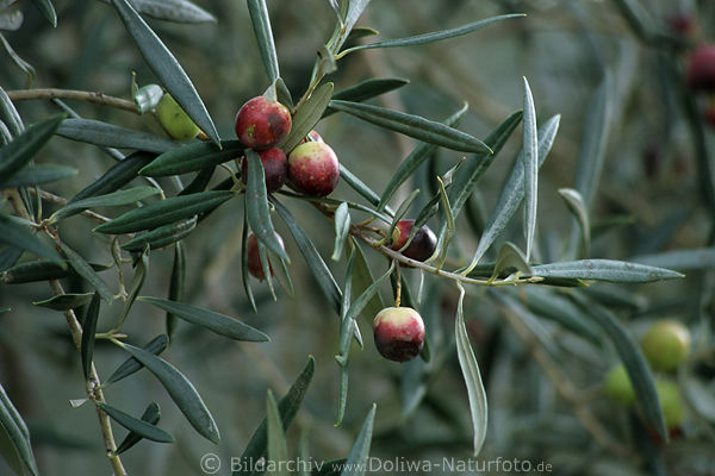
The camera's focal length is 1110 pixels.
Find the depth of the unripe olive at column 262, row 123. About 30.8 cm from the camera.
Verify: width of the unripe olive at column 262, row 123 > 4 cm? No.
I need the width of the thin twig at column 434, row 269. 0.2 cm, roughly.
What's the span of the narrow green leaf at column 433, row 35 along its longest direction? It comes to about 5.5 cm.
